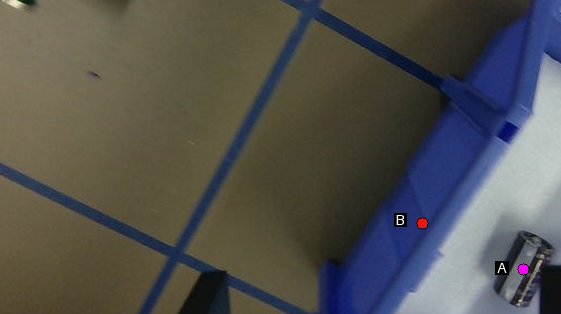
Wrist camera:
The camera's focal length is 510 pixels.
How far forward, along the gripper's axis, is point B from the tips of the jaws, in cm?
14.7
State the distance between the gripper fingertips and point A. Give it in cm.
29.2
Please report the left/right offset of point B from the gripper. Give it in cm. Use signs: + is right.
3.6
